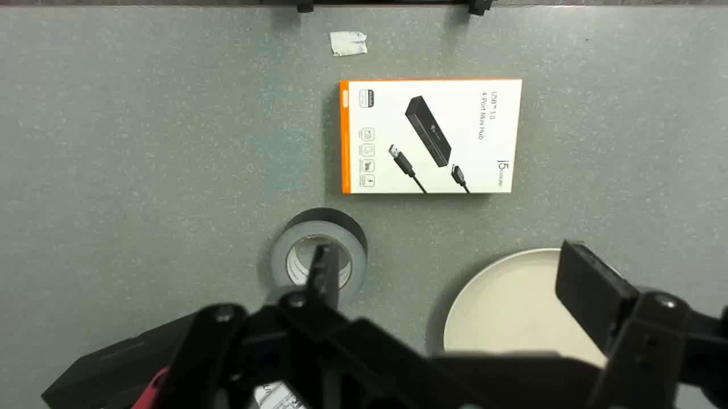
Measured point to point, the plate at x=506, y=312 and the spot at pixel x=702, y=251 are 10in apart.
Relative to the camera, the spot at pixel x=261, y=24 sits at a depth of 19in.
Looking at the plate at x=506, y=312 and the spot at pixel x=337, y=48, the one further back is the plate at x=506, y=312.
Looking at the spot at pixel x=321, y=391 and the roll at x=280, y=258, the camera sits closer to the spot at pixel x=321, y=391.
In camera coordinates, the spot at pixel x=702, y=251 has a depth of 21in.
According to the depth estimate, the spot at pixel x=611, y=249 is 21in from the camera.
